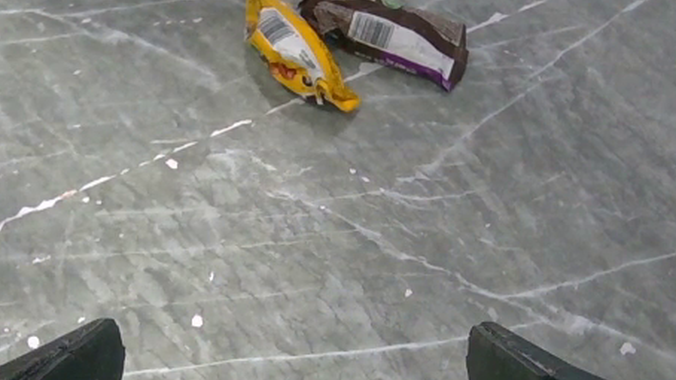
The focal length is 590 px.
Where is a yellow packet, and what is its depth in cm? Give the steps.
Pixel: (300, 60)
Endpoints: (271, 72), (318, 36)
Size in the image = √((318 - 271)² + (72 - 36)²) = 59 px
True size ≈ 4.0 cm
Depth = focal length × true size / size in the image = 590 × 4.0 / 59 = 40.0 cm
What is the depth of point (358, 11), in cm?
41.8
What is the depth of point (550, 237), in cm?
39.1
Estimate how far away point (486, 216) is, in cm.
39.4
